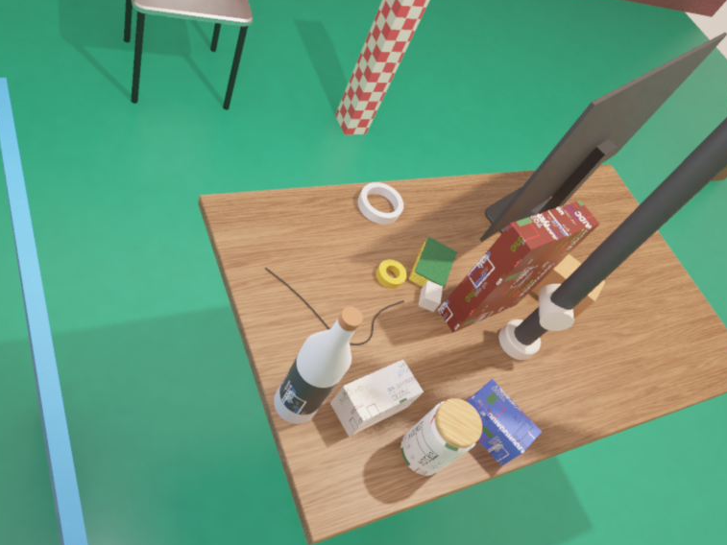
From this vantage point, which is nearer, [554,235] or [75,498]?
[75,498]

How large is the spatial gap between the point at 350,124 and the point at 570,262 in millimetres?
1705

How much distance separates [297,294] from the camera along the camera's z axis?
121.1cm

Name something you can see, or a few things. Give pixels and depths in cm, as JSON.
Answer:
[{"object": "box", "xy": [375, 397], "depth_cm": 106.4}, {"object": "block", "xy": [430, 296], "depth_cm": 128.6}]

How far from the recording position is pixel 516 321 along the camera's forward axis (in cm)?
132.3

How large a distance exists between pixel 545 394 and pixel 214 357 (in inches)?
46.81

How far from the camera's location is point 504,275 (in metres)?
1.134

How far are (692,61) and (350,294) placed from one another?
2.872 feet

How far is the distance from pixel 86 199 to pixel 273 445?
1114mm

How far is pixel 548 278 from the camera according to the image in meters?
1.395

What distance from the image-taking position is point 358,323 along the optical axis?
0.855 m

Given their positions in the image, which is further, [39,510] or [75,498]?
[39,510]

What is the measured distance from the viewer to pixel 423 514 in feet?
6.717

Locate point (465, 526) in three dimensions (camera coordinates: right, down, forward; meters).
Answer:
(0.333, 0.832, 2.075)

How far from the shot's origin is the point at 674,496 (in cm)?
243.6

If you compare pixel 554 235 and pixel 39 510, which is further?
pixel 39 510

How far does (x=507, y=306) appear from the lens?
1359 millimetres

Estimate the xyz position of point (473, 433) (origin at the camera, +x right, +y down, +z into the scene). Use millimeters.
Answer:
(174, 254, 1002)
